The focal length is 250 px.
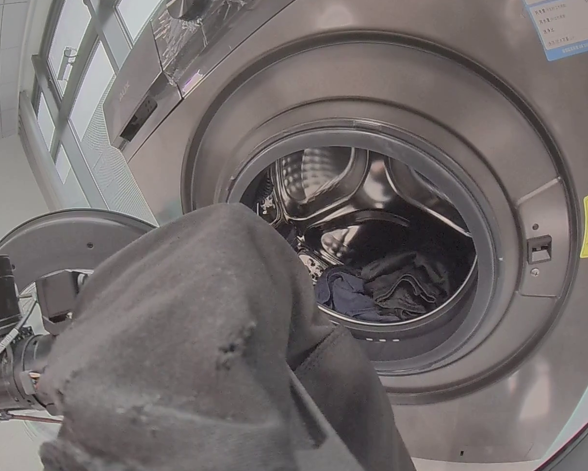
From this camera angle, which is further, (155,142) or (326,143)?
(155,142)

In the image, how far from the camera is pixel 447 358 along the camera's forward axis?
0.258m

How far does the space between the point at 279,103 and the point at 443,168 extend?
146mm

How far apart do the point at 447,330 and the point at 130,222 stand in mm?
427

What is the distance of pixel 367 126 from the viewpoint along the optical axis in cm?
18.6

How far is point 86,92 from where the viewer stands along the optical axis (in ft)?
4.659

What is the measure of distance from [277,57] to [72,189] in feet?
10.659

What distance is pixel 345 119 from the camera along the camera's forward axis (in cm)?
19.2

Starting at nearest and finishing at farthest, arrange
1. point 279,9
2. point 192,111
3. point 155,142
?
point 279,9, point 192,111, point 155,142

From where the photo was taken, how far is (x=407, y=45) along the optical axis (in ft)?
0.466

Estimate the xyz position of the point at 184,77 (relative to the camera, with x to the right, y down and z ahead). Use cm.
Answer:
(-11.2, -16.9, 22.1)

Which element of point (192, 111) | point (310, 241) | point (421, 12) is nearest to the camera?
point (421, 12)

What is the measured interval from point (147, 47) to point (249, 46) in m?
0.155

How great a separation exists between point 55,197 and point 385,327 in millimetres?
3496

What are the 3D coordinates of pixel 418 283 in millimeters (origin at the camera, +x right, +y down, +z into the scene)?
(176, 68, 343)

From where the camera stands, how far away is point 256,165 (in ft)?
0.818

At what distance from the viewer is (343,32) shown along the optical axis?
0.498ft

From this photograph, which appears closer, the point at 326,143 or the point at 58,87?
the point at 326,143

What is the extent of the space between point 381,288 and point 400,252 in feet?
0.207

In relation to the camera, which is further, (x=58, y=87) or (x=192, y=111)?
(x=58, y=87)

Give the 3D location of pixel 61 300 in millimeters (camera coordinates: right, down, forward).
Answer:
(-153, 47, 123)

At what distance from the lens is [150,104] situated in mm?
260

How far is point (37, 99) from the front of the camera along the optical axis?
69.12 inches
